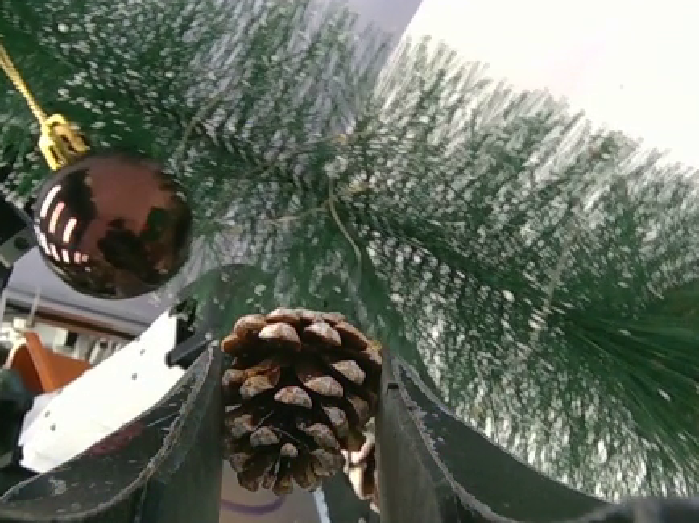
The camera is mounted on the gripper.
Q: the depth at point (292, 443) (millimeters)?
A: 129
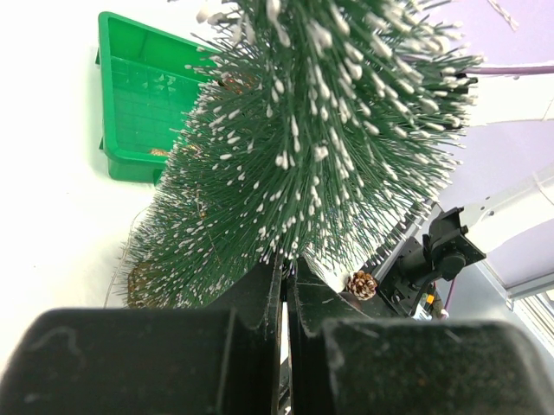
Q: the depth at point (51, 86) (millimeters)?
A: 413
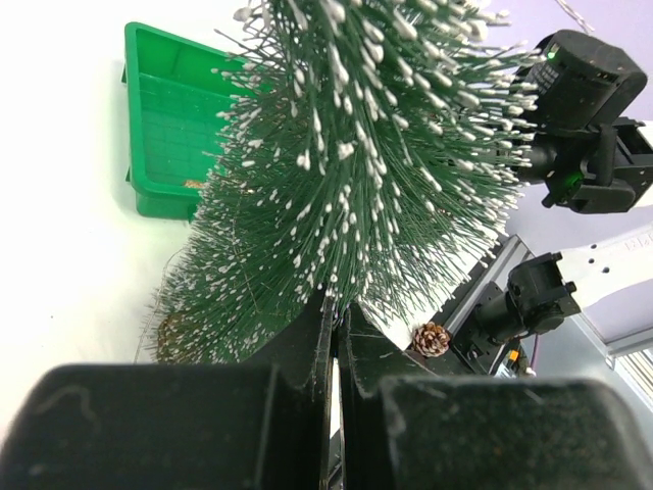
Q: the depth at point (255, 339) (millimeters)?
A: 168
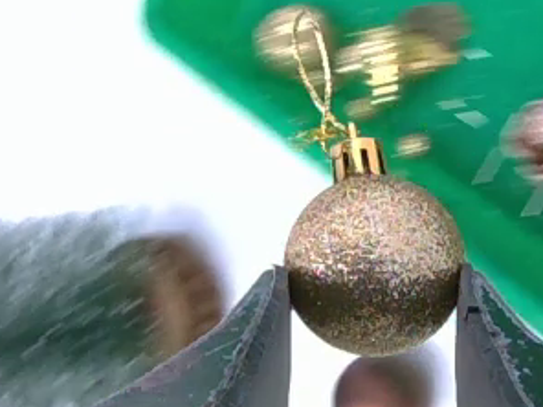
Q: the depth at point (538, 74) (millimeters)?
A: 299
